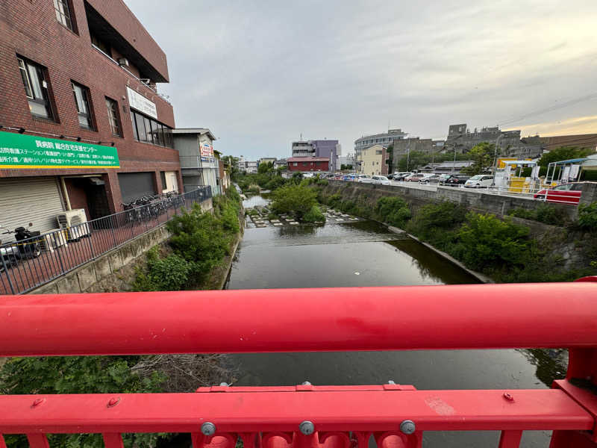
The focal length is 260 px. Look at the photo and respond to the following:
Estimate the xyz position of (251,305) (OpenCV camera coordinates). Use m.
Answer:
(-0.14, 0.25, 0.78)

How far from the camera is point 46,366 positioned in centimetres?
322

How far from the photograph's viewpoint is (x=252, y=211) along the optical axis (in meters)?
32.0

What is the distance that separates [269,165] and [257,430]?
7373 centimetres

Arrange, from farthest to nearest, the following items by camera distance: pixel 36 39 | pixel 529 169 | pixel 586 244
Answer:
pixel 529 169
pixel 586 244
pixel 36 39

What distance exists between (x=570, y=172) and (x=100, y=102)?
28.1 m

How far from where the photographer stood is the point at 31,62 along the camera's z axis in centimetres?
691

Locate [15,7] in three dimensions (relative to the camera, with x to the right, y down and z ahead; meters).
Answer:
(-6.90, -5.28, 6.27)

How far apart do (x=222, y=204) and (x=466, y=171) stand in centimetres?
3924

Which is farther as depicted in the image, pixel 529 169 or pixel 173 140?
pixel 529 169

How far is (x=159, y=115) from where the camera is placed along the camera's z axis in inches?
619

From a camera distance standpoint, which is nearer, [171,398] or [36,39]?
[171,398]

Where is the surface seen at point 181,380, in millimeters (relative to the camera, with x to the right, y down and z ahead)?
(-2537, 3396, 5594)

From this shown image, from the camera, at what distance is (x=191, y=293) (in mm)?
826

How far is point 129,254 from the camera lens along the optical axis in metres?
7.45

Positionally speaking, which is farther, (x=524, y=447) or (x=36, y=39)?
(x=36, y=39)

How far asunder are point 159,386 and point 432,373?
700cm

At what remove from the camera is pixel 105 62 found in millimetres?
9992

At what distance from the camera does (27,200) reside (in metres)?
7.22

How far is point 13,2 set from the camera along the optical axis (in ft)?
20.4

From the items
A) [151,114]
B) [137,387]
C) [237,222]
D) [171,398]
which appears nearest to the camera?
[171,398]

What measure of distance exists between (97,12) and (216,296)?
14381mm

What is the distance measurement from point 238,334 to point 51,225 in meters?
10.4
